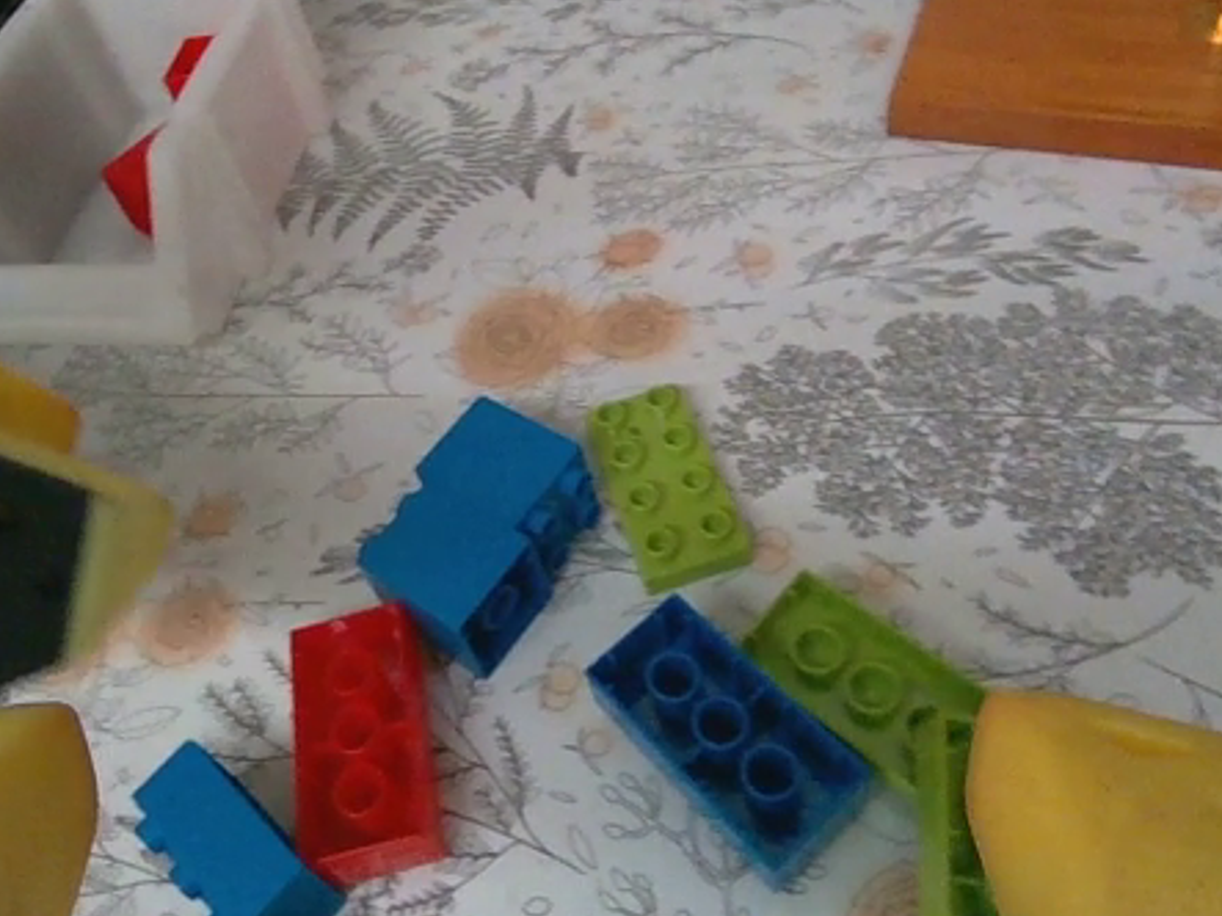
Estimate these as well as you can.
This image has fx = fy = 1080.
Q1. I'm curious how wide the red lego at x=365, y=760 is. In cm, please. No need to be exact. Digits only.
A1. 3

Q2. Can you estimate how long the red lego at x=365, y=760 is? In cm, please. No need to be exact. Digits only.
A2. 7

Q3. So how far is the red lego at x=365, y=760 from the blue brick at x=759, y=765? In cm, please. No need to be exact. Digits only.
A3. 10

